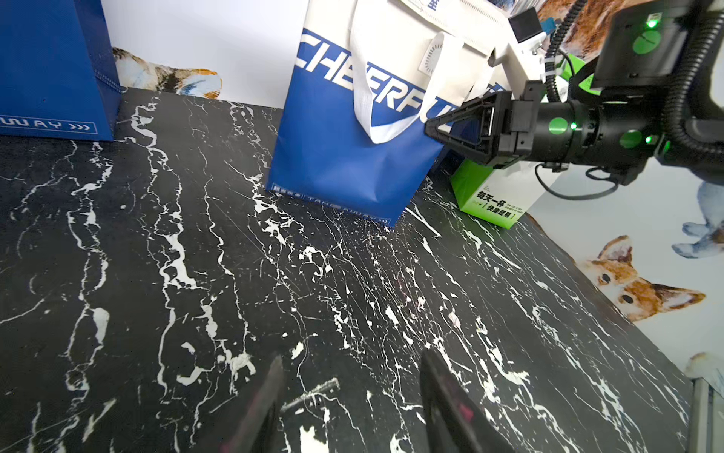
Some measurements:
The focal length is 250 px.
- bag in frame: Y
